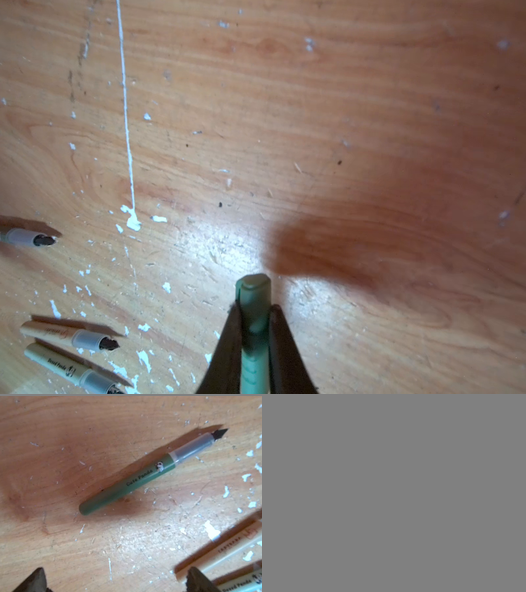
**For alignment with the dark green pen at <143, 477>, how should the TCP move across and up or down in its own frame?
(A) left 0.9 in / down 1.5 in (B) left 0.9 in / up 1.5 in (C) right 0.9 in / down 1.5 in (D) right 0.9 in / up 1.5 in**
D

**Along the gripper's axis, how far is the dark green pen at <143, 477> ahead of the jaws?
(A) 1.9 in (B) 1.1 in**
A

